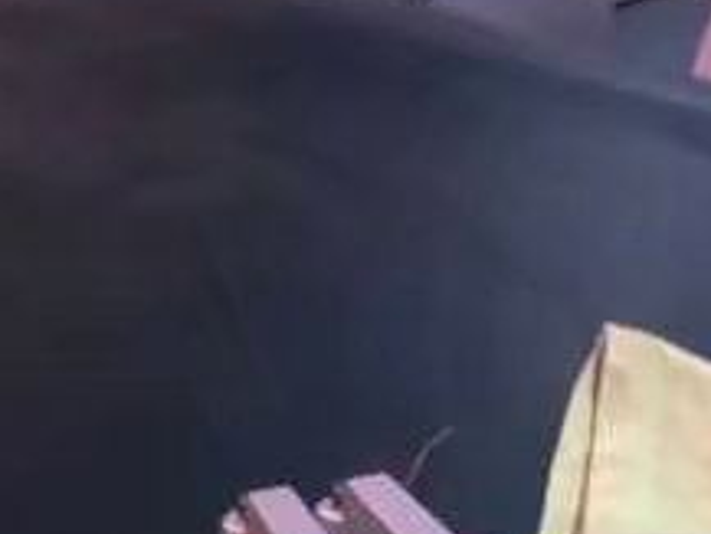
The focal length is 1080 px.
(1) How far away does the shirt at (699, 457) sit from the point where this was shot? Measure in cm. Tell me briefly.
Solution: From the viewpoint of this photo, the shirt at (699, 457) is 31.9 centimetres away.
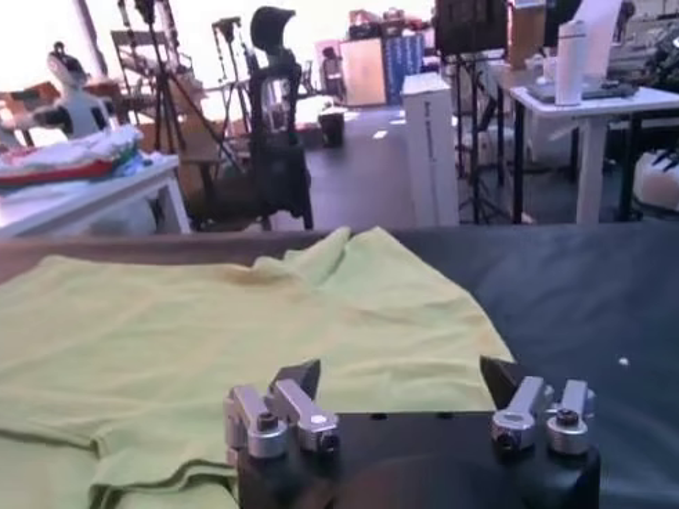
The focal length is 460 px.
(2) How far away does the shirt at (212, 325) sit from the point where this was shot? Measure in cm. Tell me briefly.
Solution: From the viewpoint of this photo, the shirt at (212, 325) is 41.5 centimetres away.
